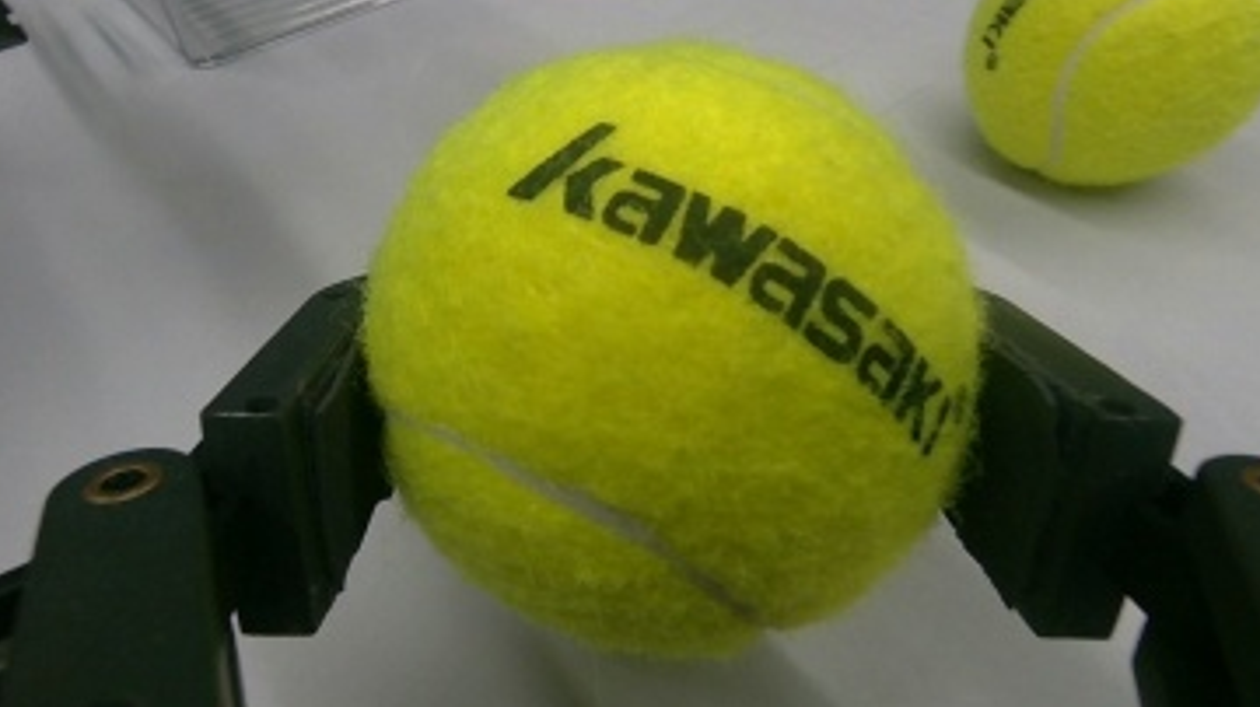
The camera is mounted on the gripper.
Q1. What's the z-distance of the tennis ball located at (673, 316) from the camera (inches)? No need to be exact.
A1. Approx. 2 in

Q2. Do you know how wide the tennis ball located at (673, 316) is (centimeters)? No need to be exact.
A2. Approx. 5 cm

